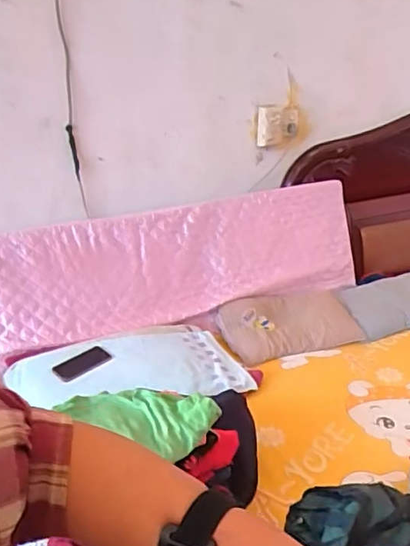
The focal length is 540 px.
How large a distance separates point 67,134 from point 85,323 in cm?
61.2

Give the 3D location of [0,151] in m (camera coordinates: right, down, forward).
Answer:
(-0.647, -0.381, 1.696)

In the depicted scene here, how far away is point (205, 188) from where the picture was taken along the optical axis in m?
2.048

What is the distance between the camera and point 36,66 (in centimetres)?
169.1

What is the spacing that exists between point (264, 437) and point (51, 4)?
1418 mm

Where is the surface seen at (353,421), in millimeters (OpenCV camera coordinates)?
(397, 398, 1436)

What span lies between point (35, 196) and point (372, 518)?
1376 millimetres

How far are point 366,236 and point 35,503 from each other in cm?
219.8

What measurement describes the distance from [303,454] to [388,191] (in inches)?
57.96

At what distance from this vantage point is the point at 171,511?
1.046 ft

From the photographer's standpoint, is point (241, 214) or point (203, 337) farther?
point (241, 214)

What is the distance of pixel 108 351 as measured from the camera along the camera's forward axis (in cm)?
159.1

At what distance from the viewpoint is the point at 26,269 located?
1.644m

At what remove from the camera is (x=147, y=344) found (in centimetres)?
160.2

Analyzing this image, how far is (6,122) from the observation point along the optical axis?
1.686 meters

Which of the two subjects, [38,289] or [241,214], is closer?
[38,289]

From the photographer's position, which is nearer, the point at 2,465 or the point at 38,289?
the point at 2,465

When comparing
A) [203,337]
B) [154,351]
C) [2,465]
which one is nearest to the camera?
[2,465]

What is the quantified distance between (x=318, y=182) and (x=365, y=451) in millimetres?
1119

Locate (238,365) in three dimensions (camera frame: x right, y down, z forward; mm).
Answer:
(102, 290, 1660)

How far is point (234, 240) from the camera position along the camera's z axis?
76.58 inches

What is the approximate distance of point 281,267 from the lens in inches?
78.88

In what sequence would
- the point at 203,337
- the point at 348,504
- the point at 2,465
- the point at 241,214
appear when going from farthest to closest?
1. the point at 241,214
2. the point at 203,337
3. the point at 348,504
4. the point at 2,465
